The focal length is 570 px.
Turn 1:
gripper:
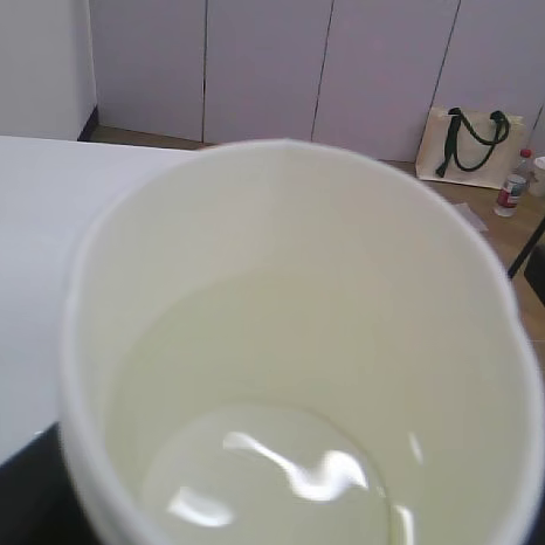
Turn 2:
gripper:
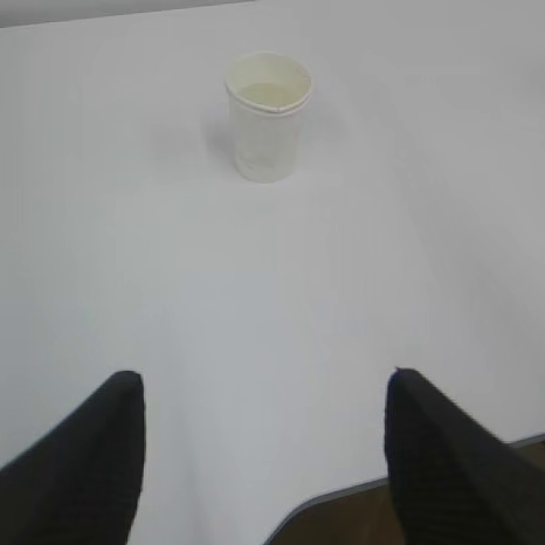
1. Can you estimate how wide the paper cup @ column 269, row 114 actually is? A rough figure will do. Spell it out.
six centimetres
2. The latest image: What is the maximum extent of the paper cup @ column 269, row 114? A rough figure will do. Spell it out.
eleven centimetres
